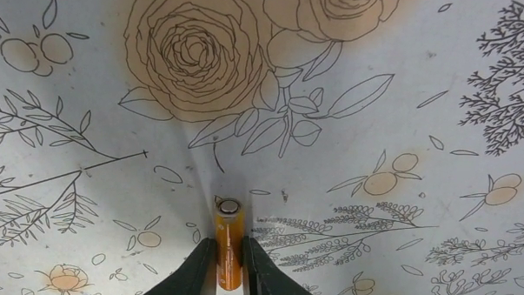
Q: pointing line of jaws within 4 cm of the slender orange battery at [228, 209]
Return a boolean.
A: true
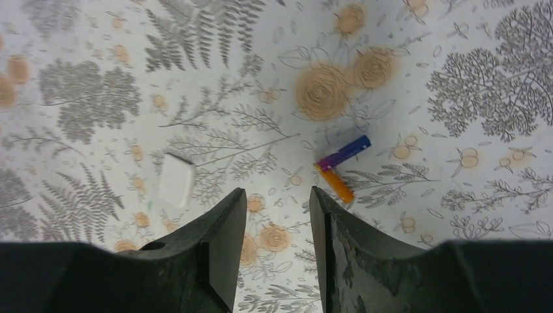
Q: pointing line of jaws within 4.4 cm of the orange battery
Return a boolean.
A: false
